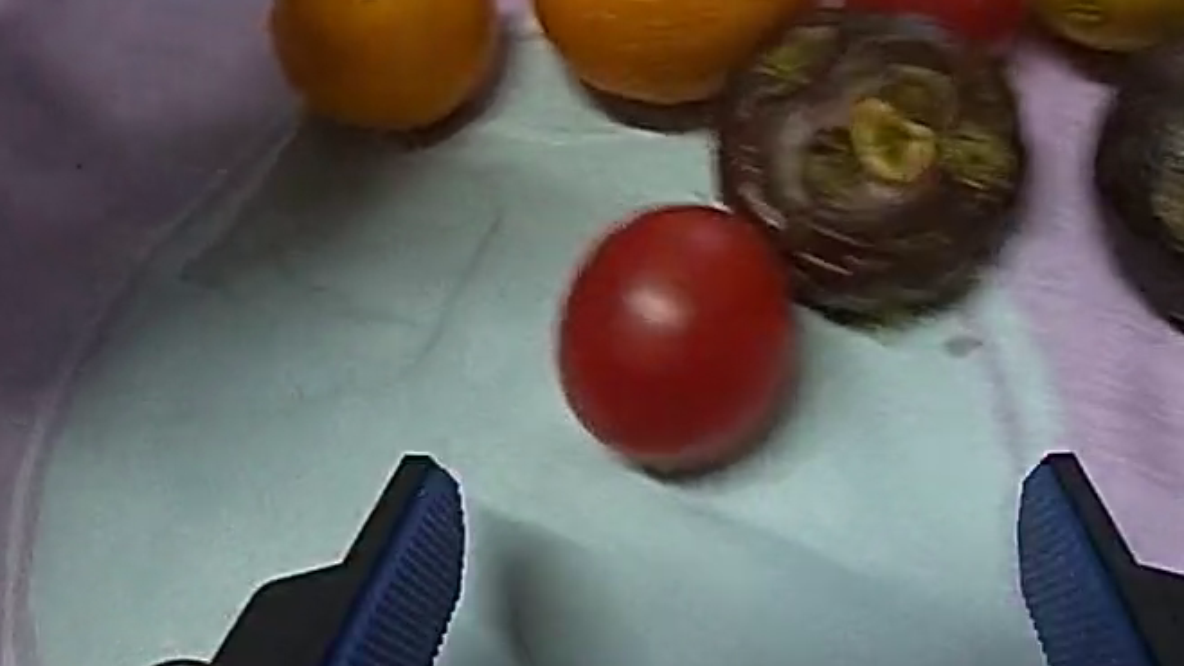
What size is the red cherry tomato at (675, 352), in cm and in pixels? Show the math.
Actual span ≈ 3.3 cm
Endpoints: (655, 207), (693, 472)
Span in the image = √((693 − 655)² + (472 − 207)²) = 268 px
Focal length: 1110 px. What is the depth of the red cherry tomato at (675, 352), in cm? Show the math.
Depth = focal length × actual span / span in the image = 1110 × 3.3 / 268 = 13.7 cm
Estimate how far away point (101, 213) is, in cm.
17.4
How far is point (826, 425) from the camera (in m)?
0.14
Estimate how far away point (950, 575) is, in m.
0.13
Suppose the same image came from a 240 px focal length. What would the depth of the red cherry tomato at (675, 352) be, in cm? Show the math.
Depth = focal length × actual span / span in the image = 240 × 3.3 / 268 = 3.0 cm
